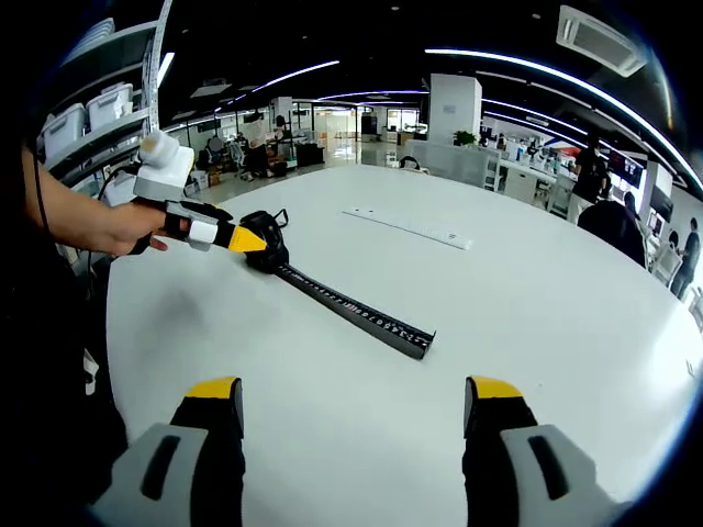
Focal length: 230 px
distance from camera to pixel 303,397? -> 18.6 centimetres or so.
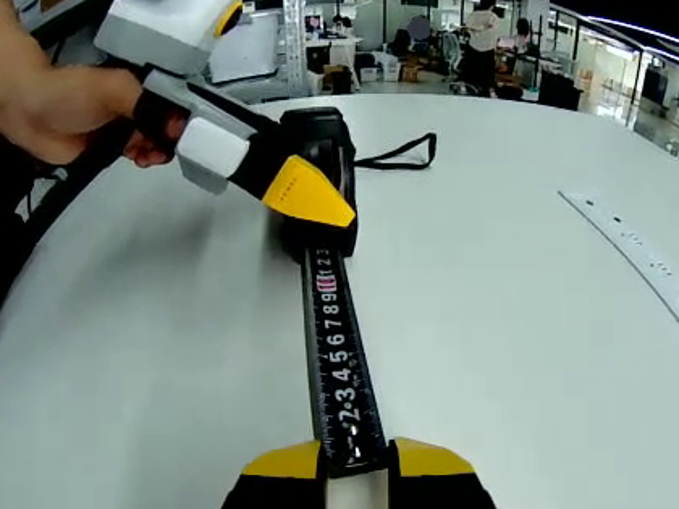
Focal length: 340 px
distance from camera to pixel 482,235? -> 23.1 centimetres or so.
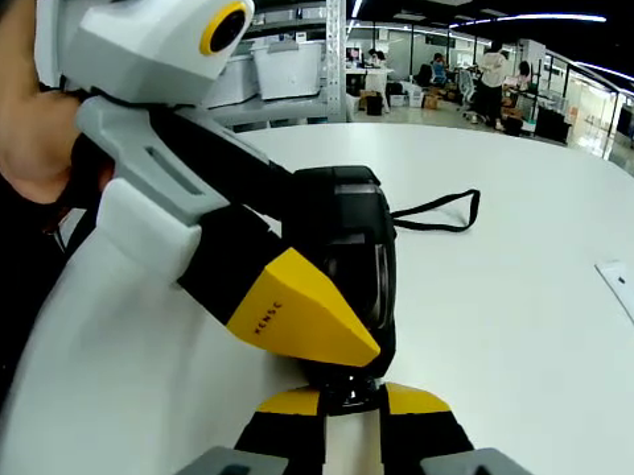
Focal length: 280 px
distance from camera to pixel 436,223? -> 22.8 centimetres or so.
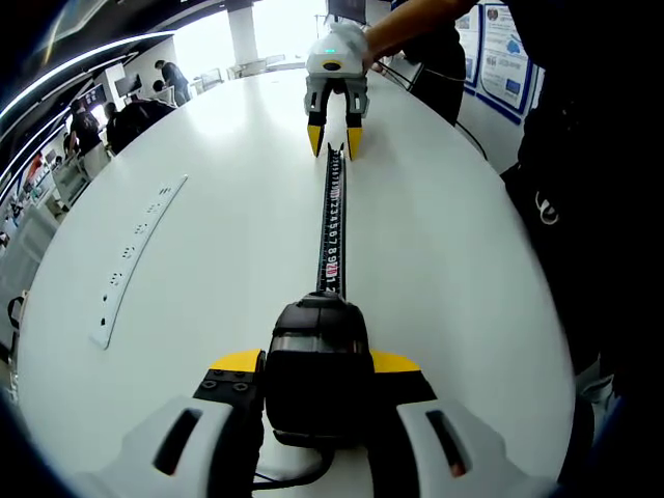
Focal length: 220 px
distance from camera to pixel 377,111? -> 46.7 centimetres or so.
